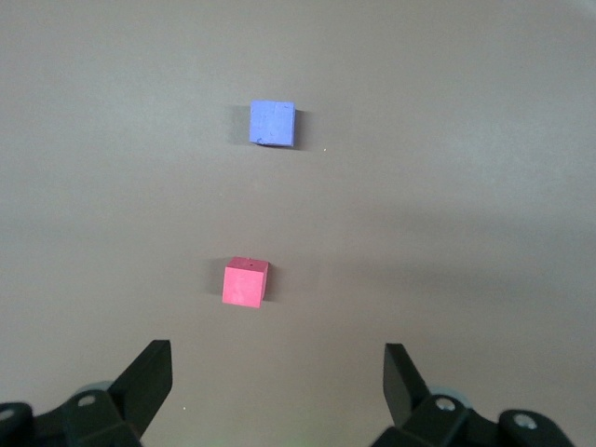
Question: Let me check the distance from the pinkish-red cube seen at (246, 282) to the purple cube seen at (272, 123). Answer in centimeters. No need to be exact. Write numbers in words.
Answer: twenty-four centimetres

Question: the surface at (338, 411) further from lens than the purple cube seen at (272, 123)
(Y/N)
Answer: Y

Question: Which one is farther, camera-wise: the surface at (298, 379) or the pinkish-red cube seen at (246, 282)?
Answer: the surface at (298, 379)

